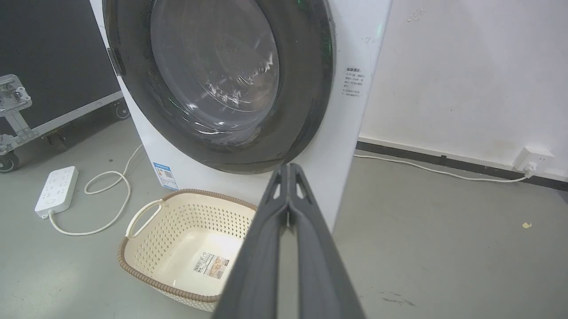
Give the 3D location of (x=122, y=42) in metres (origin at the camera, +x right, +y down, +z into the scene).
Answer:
(-0.337, -0.244, 0.442)

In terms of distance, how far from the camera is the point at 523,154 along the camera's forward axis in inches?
31.39

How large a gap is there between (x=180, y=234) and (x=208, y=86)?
1.407ft

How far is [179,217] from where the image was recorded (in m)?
0.615

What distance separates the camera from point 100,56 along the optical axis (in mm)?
1018

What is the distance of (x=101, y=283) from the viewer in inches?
21.09

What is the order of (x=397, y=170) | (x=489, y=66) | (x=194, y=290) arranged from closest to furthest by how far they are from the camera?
(x=194, y=290)
(x=489, y=66)
(x=397, y=170)

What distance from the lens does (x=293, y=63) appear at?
33.0cm

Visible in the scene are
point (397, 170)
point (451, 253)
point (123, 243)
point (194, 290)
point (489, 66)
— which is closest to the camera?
point (123, 243)

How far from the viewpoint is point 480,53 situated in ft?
2.221

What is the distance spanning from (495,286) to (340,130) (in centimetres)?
61.2

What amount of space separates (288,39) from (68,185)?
3.196 ft

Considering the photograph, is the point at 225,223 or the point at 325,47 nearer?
the point at 325,47

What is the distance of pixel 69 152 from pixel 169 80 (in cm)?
90.6

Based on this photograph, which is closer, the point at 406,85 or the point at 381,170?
the point at 406,85

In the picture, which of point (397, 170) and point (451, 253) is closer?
point (451, 253)

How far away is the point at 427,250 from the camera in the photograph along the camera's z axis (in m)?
0.624

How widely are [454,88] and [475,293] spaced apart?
655 millimetres

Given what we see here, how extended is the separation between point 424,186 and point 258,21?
835mm

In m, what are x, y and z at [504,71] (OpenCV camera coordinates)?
(0.742, -0.288, 0.682)

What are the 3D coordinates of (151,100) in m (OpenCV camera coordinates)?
(-0.308, -0.135, 0.504)

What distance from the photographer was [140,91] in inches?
19.60

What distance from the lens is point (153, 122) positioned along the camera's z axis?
0.538 meters
